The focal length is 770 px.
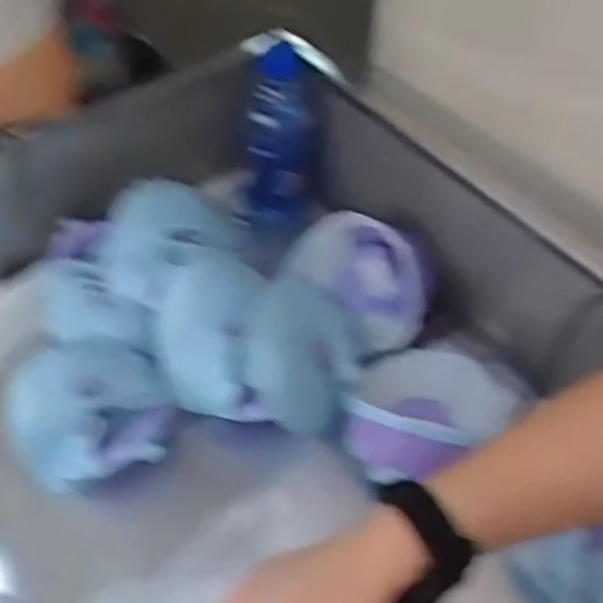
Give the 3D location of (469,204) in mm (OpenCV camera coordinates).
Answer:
(148, -86, 685)

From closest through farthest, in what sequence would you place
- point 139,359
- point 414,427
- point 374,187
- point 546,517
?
1. point 546,517
2. point 414,427
3. point 139,359
4. point 374,187

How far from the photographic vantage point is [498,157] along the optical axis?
2.518ft

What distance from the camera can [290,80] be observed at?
2.526 feet

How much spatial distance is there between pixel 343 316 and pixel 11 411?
0.313 metres

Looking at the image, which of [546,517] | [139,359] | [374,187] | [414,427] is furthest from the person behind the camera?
[374,187]

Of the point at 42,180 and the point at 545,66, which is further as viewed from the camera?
the point at 42,180

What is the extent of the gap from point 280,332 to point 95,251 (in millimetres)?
206

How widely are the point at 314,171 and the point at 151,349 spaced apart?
0.272 meters

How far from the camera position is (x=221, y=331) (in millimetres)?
673

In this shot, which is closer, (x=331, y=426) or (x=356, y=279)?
(x=331, y=426)

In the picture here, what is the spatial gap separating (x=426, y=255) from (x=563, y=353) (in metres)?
0.207

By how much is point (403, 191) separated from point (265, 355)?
264mm

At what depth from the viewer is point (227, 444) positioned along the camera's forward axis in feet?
2.236

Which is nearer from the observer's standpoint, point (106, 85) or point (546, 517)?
point (546, 517)

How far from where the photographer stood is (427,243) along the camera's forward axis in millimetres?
802

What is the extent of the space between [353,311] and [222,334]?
0.152 m

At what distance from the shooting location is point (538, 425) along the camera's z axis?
1.351 feet

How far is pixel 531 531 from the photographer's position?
1.381ft

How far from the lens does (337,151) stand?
0.807 m

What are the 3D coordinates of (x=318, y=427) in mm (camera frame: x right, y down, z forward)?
(15, 108, 669)

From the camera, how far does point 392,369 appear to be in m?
0.737

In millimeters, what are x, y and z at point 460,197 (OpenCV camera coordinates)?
(140, -92, 688)
